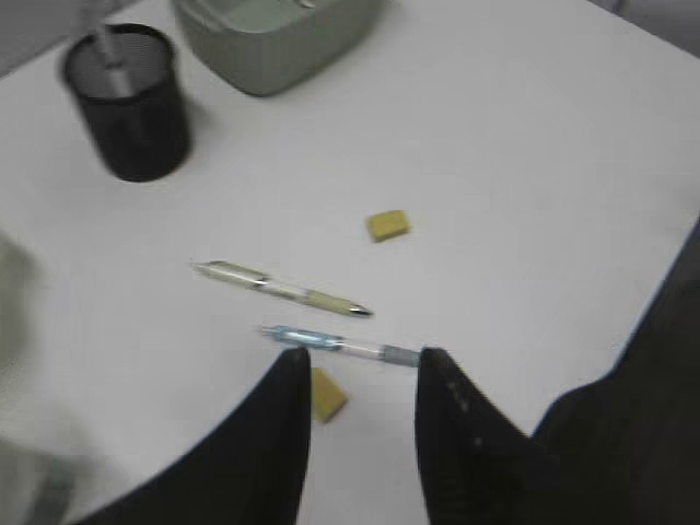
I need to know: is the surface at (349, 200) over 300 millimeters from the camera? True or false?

True

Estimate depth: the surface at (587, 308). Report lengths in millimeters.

432

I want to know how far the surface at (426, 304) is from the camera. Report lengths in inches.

16.6

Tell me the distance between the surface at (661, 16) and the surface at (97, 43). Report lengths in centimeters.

60.7

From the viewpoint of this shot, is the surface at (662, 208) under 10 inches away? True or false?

False

